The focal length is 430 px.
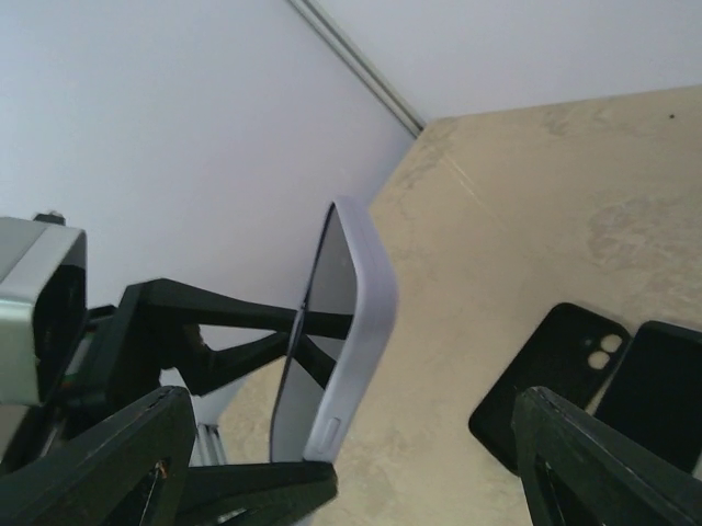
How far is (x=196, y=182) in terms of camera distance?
72.7cm

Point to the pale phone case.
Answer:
[353, 329]

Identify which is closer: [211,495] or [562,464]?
[562,464]

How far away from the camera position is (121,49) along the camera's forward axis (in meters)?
0.64

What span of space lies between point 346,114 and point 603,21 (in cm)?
46.4

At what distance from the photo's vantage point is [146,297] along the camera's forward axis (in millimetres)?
189

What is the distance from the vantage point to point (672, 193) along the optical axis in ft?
1.28

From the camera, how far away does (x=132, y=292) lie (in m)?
0.19

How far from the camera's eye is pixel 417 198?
711 mm

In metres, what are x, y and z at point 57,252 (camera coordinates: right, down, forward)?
(-0.086, -0.002, 0.125)

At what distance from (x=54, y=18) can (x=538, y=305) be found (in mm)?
736

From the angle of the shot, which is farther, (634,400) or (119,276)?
(119,276)

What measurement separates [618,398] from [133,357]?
1.089ft

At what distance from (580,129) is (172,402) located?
576 millimetres

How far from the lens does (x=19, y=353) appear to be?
0.384 feet

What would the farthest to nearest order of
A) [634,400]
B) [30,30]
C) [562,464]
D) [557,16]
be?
[30,30], [557,16], [634,400], [562,464]

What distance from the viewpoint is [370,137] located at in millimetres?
847

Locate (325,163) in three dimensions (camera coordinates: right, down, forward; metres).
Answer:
(-0.050, -0.185, 0.819)
